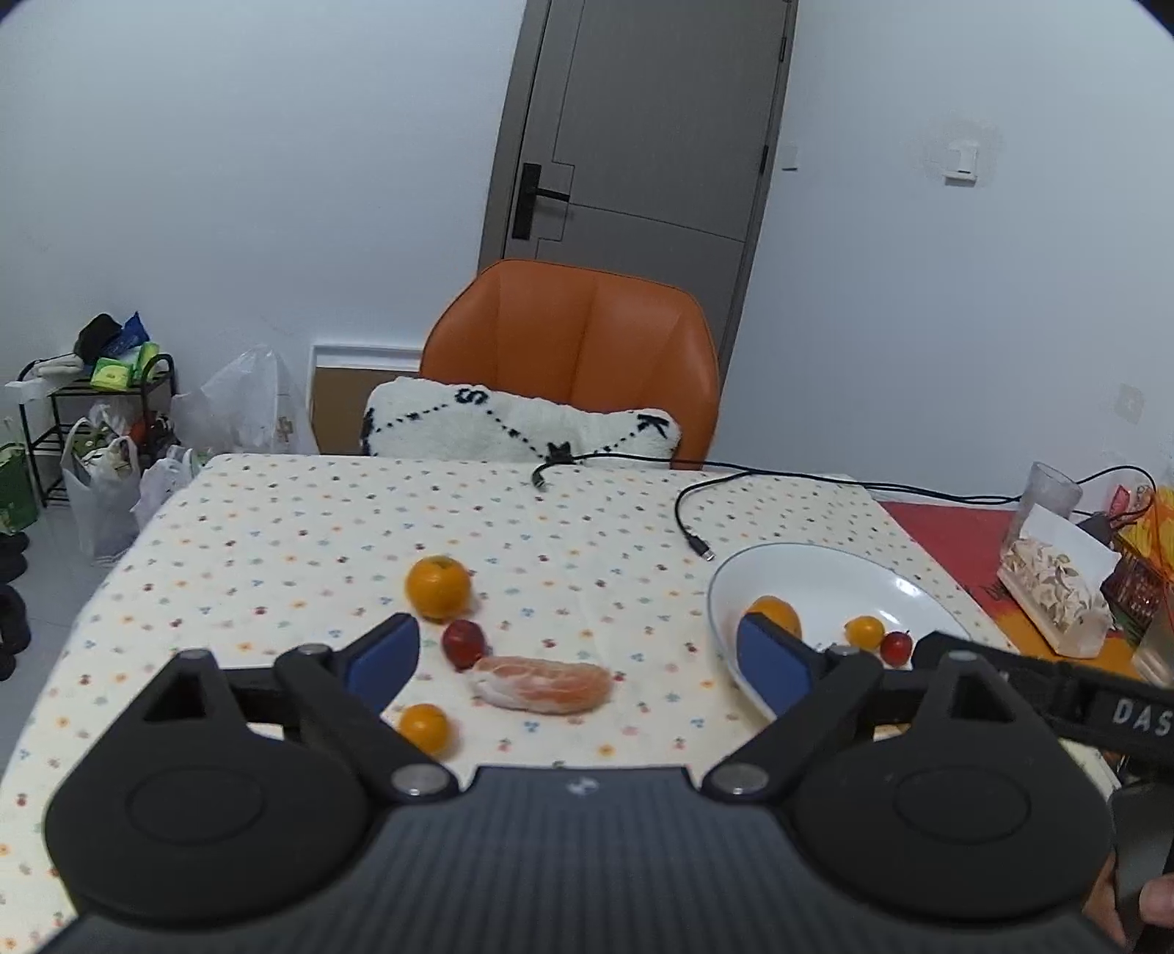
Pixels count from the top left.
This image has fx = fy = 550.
(1) What would the peeled citrus segment at (544, 687) measure tip to tip in centimeters? Reply in plain English.
Solution: around 7.2 centimetres
(2) How far is the red fruit at (462, 641) from the small orange at (438, 584) in centimeters? Reply in plain English.
Solution: ~3.9 centimetres
(3) Can you see whether the white bowl at (833, 588) or the red fruit at (462, 641) is farther from the camera? Reply in plain English.
Solution: Looks like the white bowl.
(4) camera to the peeled citrus segment at (544, 687) distance pls
In centimeters, please. Reply in plain English.
Solution: Around 25.3 centimetres.
